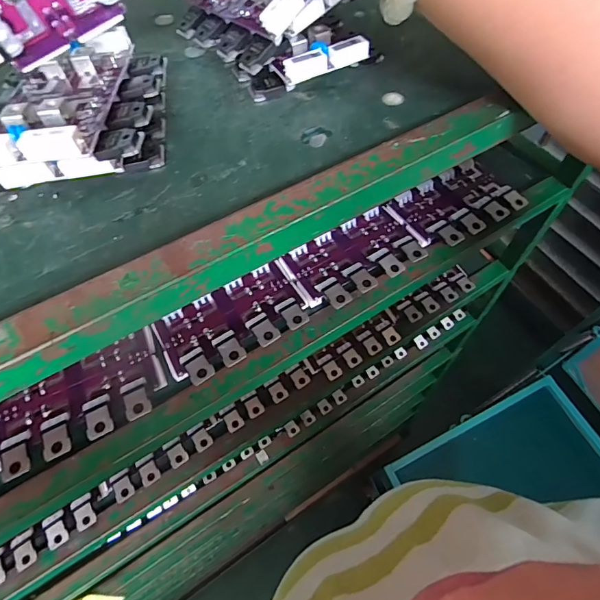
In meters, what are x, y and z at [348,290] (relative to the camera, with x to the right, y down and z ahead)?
(0.036, -0.008, 0.303)

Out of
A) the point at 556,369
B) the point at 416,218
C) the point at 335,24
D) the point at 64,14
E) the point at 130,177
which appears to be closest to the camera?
the point at 64,14

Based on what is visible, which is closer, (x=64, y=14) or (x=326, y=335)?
(x=64, y=14)

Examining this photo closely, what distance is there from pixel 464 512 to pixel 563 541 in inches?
2.39

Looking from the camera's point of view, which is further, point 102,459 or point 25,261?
point 102,459

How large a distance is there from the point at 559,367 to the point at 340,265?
1.06 metres

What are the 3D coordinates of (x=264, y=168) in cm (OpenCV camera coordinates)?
(-1.8, -6.8, 20.5)

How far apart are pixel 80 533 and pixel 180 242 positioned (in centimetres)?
33.0

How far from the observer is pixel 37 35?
0.17 m

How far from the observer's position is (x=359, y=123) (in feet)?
0.71

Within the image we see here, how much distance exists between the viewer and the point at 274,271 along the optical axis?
0.33m

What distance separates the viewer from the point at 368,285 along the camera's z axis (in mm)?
304

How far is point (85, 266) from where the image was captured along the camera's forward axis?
18.2 centimetres

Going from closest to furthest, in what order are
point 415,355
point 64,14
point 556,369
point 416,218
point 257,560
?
point 64,14
point 416,218
point 415,355
point 556,369
point 257,560

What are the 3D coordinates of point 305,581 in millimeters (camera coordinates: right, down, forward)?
(5, 201, 309)

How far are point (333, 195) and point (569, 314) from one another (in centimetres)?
143.8

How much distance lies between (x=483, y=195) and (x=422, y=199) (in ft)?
0.17

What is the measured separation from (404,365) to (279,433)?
19.3 cm

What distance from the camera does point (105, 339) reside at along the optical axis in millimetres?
168

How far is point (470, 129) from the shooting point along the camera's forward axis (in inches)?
7.80

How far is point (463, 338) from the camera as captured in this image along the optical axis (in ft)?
2.29

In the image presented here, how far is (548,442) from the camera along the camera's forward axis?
3.744 ft

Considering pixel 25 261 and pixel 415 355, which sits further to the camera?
pixel 415 355
